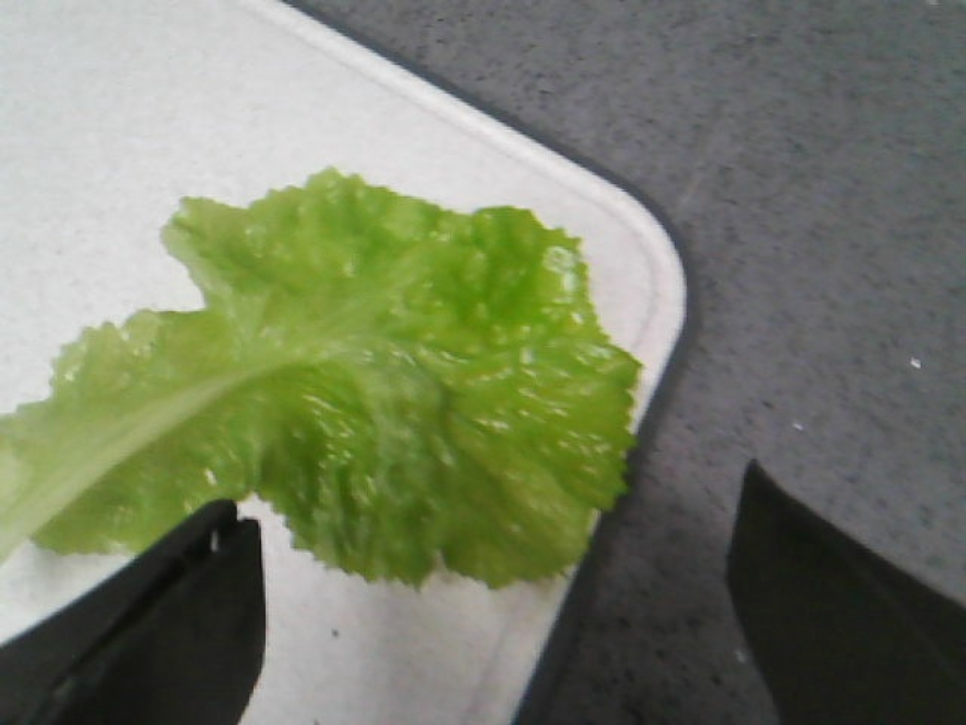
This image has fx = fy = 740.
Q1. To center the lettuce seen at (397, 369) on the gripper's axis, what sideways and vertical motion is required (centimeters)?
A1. Correction is 2.3 centimeters left and 0.2 centimeters up.

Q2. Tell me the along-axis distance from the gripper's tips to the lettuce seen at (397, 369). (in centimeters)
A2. 7.0 centimeters.

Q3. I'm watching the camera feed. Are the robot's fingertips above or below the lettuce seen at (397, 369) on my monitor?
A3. In the camera image, the robot's fingertips are below the lettuce seen at (397, 369).

